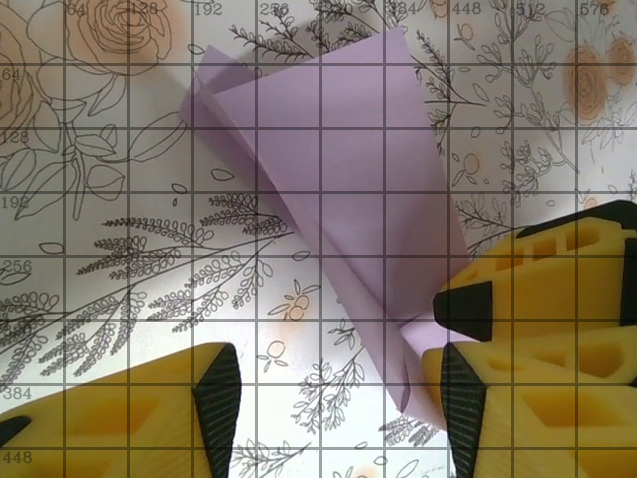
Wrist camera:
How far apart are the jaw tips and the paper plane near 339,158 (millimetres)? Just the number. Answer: 74
